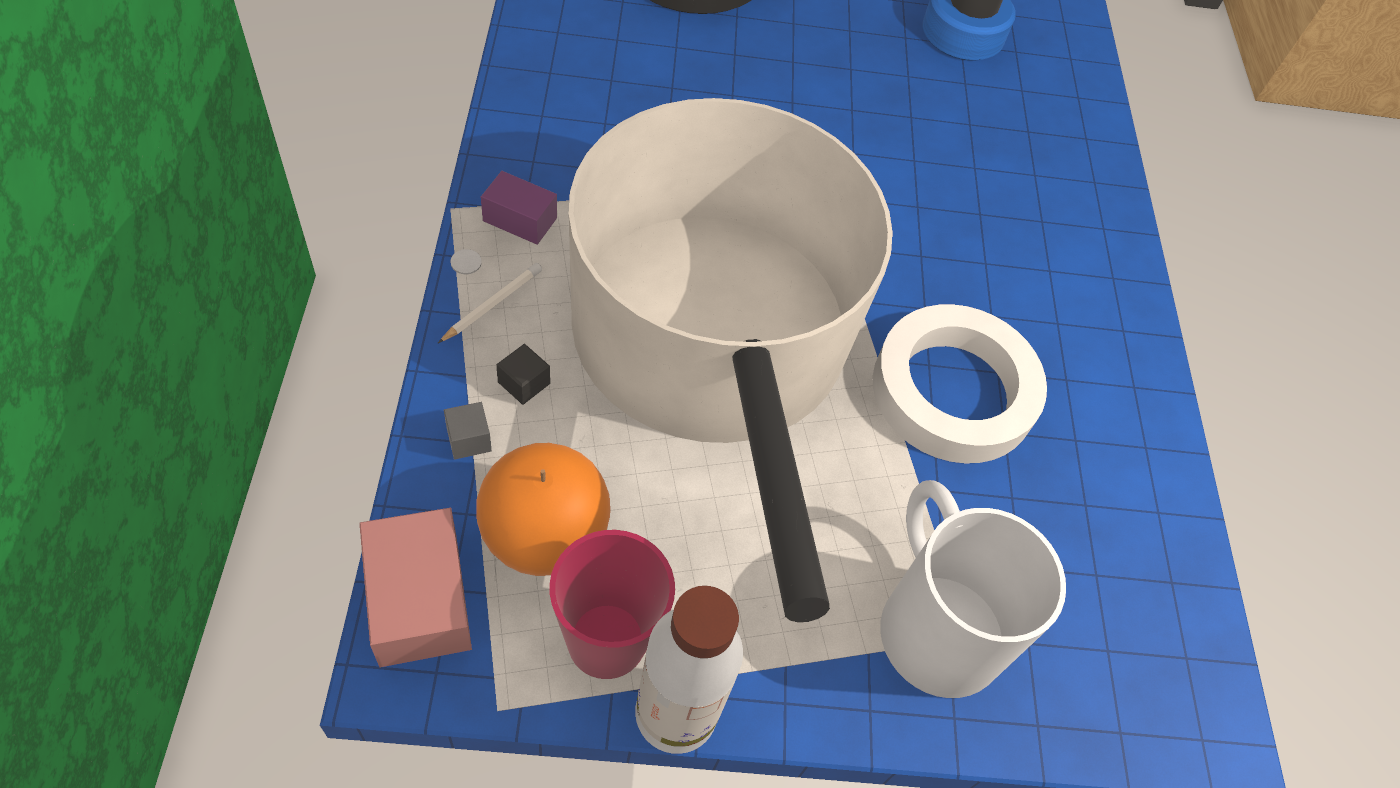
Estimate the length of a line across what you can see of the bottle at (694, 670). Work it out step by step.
True size ≈ 4.4 cm
Endpoints: (645, 659), (735, 679)
Size in pixels = √((735 − 645)² + (679 − 659)²) = 92 px
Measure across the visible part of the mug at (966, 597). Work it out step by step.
True size ≈ 11.5 cm
Endpoints: (926, 691), (1003, 511)
Size in pixels = √((1003 − 926)² + (691 − 511)²) = 196 px
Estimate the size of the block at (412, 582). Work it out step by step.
True size ≈ 8.0 cm
Endpoints: (403, 515), (422, 658)
Size in pixels = √((422 − 403)² + (658 − 515)²) = 144 px
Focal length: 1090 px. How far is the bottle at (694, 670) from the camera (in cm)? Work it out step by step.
Depth = focal length × true size / size in pixels = 1090 × 4.4 / 92 = 52.1 cm
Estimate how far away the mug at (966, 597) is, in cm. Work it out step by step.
Depth = focal length × true size / size in pixels = 1090 × 11.5 / 196 = 64.0 cm
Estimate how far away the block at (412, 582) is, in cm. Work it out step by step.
Depth = focal length × true size / size in pixels = 1090 × 8.0 / 144 = 60.6 cm
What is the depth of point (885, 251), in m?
0.669
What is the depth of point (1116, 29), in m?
2.199
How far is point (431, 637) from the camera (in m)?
0.592
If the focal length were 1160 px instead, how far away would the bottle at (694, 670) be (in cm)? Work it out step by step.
Depth = focal length × true size / size in pixels = 1160 × 4.4 / 92 = 55.5 cm
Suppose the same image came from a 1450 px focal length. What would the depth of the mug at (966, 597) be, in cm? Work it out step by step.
Depth = focal length × true size / size in pixels = 1450 × 11.5 / 196 = 85.1 cm
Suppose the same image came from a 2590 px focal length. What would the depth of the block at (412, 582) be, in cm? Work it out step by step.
Depth = focal length × true size / size in pixels = 2590 × 8.0 / 144 = 143.9 cm
